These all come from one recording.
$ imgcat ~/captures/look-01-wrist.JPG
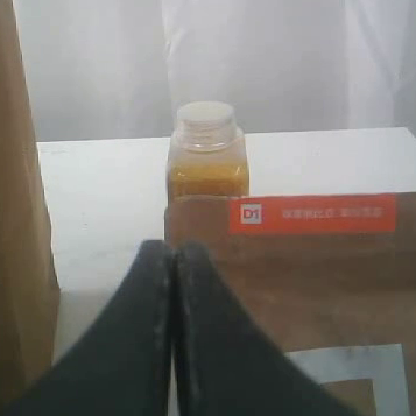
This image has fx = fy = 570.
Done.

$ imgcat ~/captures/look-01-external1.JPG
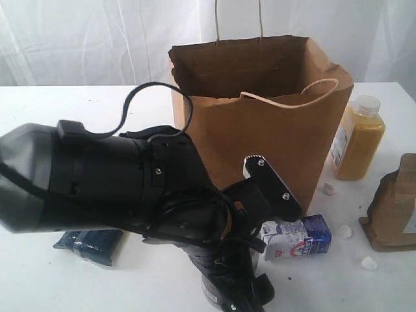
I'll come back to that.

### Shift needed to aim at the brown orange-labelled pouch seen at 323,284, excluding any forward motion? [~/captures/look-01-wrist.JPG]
Correction is 0.062 metres to the right and 0.065 metres down.

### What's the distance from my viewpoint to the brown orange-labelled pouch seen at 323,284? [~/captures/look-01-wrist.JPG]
That's 0.229 metres.

